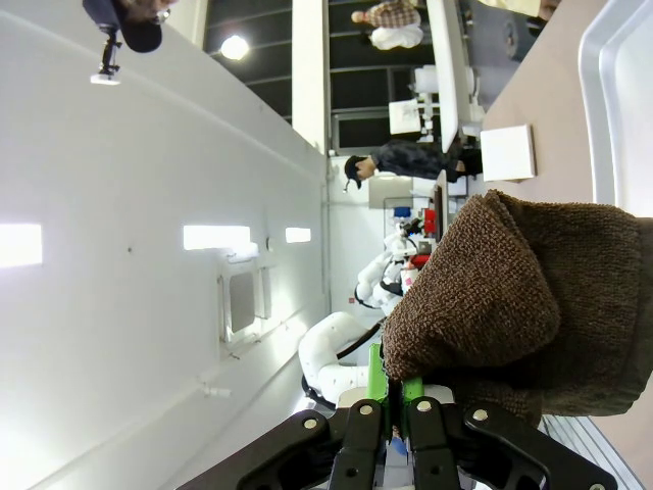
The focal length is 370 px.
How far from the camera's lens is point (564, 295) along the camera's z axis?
0.363 feet

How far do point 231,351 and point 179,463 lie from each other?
3.680 feet

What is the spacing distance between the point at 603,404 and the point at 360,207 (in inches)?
247.57

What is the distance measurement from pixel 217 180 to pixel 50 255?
1.770 m

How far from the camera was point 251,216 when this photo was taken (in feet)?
11.999

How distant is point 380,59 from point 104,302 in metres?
6.439

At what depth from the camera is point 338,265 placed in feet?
20.746

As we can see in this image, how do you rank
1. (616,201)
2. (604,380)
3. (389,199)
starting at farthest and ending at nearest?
(389,199) > (616,201) > (604,380)

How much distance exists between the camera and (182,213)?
2536mm

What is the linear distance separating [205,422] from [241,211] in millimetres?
1904

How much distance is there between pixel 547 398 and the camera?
0.120 m

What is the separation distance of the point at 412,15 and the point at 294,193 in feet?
9.838

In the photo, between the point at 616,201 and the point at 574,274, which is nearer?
the point at 574,274

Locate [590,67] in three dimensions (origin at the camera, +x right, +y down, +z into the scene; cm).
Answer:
(33.2, -23.2, 33.0)

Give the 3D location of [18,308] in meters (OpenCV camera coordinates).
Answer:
(-1.309, 0.227, 1.225)

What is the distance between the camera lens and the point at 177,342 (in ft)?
7.911

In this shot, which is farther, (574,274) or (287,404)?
(287,404)

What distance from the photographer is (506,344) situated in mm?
106

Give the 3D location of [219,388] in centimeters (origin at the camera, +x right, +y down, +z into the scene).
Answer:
(-82.5, 107.6, 283.7)

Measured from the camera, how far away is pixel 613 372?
105 millimetres

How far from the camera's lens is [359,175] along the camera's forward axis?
277.5cm

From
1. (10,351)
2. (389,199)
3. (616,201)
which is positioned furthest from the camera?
(389,199)

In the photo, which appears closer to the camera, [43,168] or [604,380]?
[604,380]
